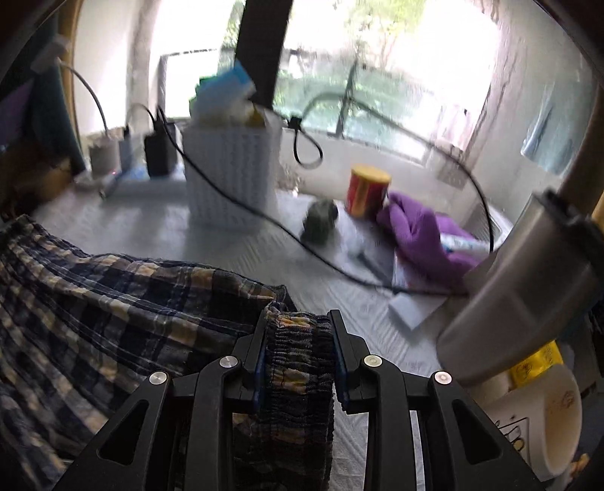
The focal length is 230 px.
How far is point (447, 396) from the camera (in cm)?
5.3
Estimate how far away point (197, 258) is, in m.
0.215
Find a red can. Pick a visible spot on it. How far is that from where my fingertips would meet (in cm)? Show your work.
Where the fingertips would meet: pixel (301, 323), depth ≈ 12.9 cm
Red can: pixel (366, 191), depth ≈ 28.2 cm
Forward = object depth - fingertip depth = 28.2 - 12.9 = 15.3 cm
Right of the fingertips ≈ 8.6 cm
Down from the fingertips ≈ -12.4 cm
Total distance = √(forward² + right² + down²) = √(15.3² + 8.6² + (-12.4)²) = 21.5 cm
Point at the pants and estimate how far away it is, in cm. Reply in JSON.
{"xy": [113, 302], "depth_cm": 14.3}
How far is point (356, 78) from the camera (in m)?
1.233
